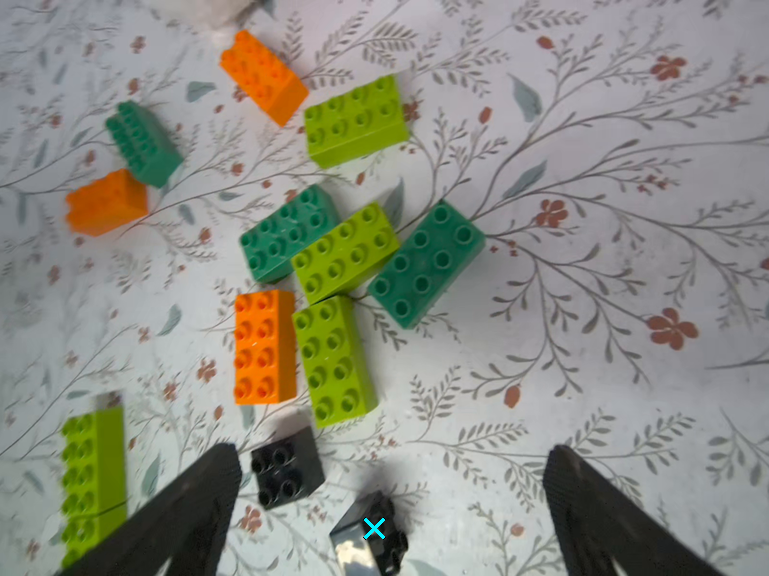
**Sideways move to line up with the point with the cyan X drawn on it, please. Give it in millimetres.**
10 mm left.

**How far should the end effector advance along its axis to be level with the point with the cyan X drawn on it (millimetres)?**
Approx. 29 mm.

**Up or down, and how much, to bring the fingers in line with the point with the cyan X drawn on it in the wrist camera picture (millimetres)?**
85 mm down.

